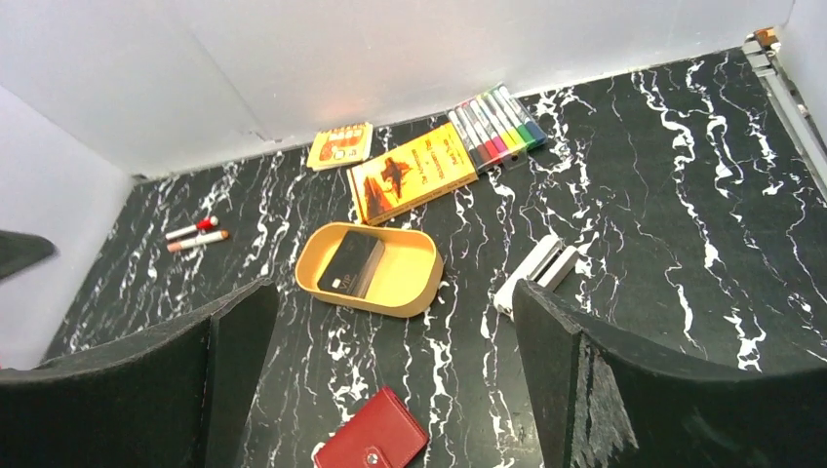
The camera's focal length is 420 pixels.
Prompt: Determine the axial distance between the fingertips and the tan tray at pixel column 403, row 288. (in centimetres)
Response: 20.7 cm

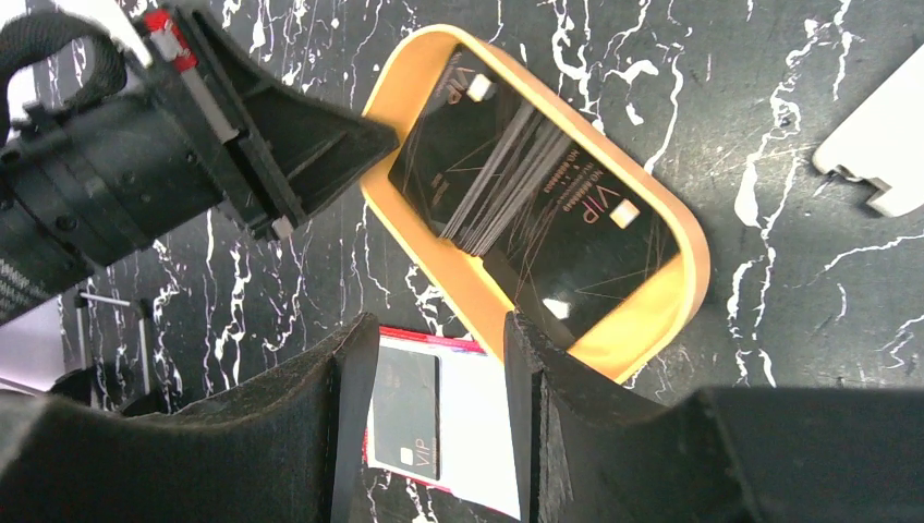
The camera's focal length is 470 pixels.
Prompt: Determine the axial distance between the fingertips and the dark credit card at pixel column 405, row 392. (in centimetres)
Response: 5.4 cm

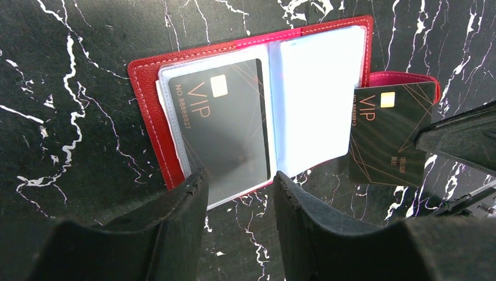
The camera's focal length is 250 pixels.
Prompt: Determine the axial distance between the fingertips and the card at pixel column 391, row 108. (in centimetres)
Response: 5.0 cm

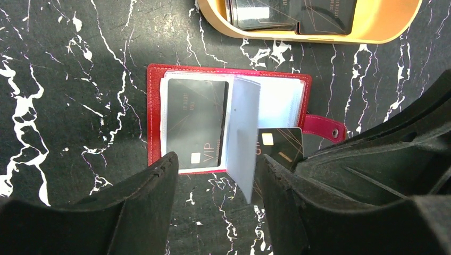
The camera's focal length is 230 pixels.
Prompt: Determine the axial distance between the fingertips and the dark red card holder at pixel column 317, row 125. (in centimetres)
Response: 7.8 cm

